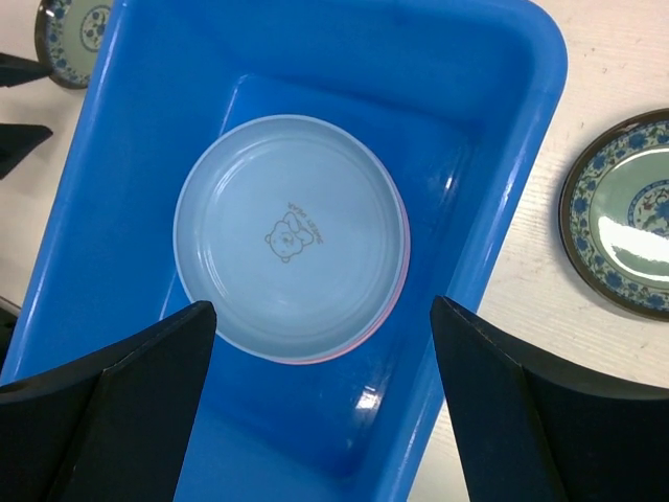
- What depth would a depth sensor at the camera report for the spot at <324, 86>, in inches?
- About 14.4 in
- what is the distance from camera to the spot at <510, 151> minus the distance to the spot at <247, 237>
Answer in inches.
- About -5.7 in
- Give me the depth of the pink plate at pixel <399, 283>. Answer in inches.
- About 12.4 in
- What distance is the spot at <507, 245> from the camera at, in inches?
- About 13.0 in
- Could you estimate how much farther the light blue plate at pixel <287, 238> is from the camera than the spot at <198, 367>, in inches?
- About 8.8 in
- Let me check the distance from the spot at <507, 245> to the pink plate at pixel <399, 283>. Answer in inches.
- About 3.7 in
